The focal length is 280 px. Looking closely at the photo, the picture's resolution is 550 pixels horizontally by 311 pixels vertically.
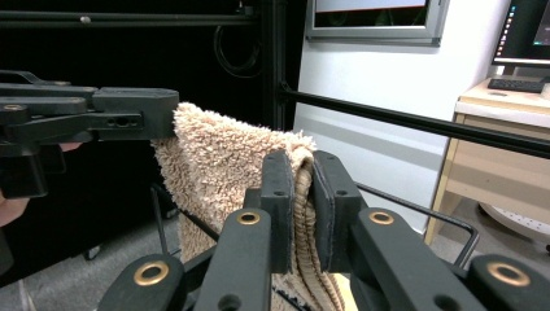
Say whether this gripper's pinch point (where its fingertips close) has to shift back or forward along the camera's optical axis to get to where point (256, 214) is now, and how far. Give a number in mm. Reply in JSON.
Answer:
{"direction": "back", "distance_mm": 44}

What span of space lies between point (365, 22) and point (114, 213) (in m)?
1.398

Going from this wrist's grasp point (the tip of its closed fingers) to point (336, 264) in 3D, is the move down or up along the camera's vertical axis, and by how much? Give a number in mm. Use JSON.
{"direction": "down", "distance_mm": 25}

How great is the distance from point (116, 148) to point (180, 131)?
119.4 cm

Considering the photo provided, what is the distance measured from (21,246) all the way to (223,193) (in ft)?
4.507

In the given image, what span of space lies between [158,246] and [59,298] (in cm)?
41.9

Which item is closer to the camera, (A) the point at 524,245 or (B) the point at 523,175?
(B) the point at 523,175

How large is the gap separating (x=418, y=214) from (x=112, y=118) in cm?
143.7

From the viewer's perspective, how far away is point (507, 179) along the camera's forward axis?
106.0 centimetres

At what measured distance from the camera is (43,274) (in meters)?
1.242

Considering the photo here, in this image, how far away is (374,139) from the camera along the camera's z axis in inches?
53.67

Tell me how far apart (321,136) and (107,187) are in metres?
1.085

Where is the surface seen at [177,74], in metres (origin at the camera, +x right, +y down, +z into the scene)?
(-0.402, -0.334, 1.161)

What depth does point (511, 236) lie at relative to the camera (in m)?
1.403

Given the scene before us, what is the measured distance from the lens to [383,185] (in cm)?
140.6

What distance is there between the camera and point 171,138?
0.159 m

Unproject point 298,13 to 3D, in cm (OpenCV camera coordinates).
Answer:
(11.4, -65.8, 130.2)

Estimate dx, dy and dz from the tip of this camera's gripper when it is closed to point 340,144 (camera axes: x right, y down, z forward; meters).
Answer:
(0.347, -0.065, 1.406)

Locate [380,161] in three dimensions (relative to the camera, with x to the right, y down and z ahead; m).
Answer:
(0.520, 0.030, 1.377)

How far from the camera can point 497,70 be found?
1.362 meters

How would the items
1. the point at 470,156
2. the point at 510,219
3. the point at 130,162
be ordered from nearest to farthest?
the point at 470,156
the point at 130,162
the point at 510,219

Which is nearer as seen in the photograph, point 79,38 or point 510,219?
point 79,38

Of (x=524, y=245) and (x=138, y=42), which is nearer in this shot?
(x=138, y=42)

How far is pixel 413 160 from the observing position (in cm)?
125.7

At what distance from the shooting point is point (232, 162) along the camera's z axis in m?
0.141

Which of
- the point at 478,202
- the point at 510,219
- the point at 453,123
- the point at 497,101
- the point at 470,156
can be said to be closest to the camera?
the point at 453,123

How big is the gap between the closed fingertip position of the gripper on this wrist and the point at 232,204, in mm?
48
